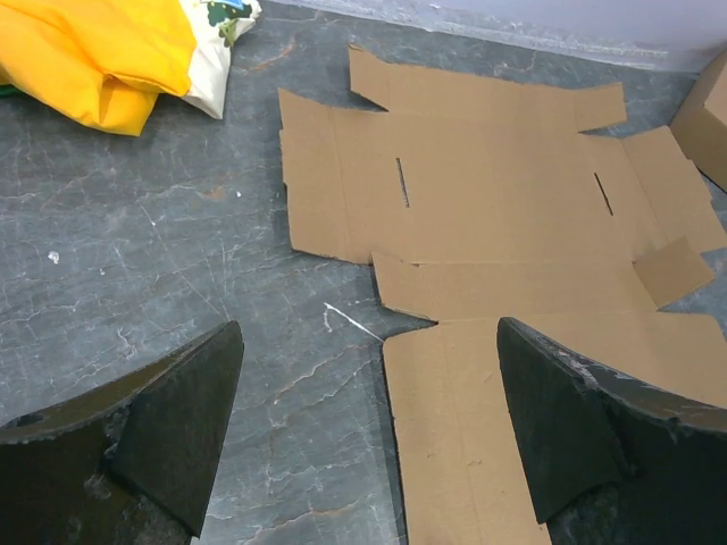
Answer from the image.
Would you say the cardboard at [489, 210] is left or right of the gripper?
Right, that's it.
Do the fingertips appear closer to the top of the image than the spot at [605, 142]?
No.
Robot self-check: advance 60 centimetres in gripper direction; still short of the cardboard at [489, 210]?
no
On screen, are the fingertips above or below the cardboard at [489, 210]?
The fingertips appear below the cardboard at [489, 210] in the shot.
